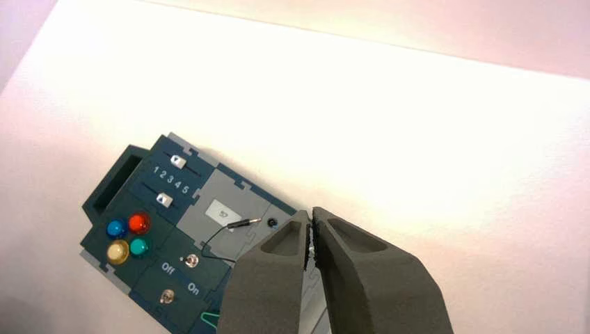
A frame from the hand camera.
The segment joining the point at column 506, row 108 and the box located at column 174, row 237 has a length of 56 centimeters.
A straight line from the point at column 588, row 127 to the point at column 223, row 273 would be 59 centimeters long.
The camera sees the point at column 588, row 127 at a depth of 46 centimeters.
